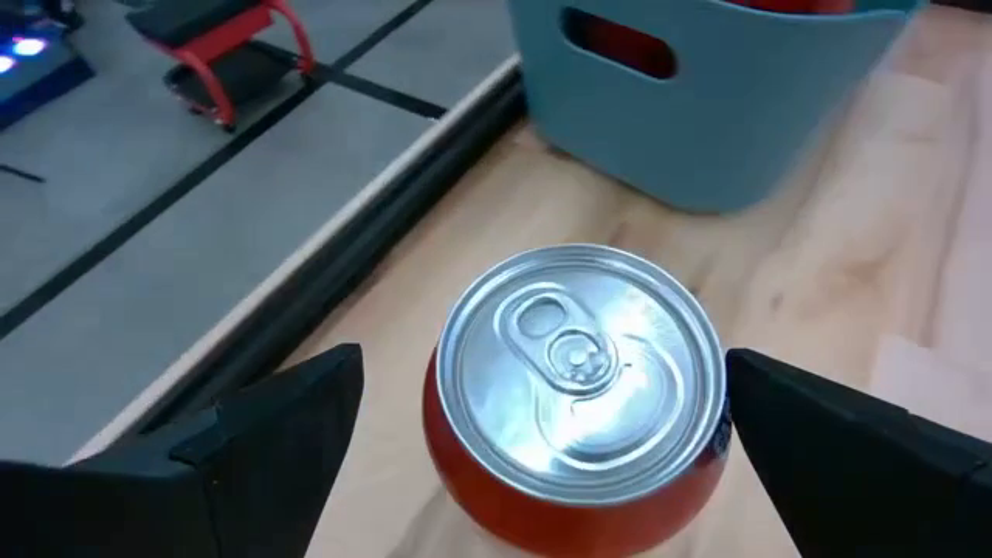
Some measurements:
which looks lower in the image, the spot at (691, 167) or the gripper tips The gripper tips.
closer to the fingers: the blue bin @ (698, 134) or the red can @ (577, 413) The red can.
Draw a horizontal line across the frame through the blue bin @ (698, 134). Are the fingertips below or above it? Below.
